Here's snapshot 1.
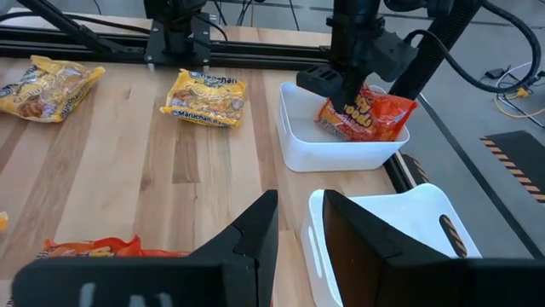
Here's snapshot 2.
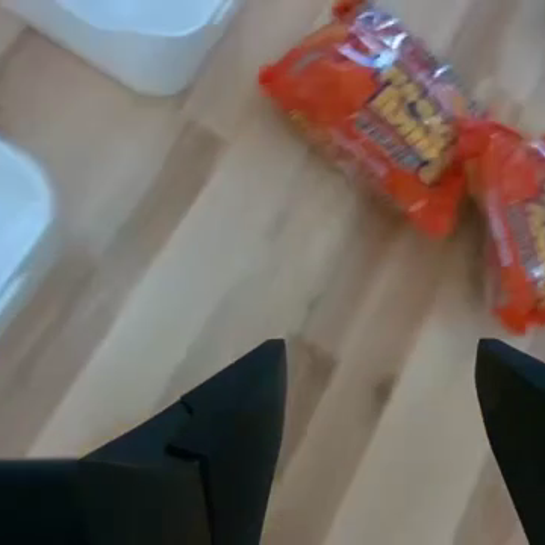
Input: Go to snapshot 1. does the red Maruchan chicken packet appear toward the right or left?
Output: right
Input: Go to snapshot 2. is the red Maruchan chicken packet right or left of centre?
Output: right
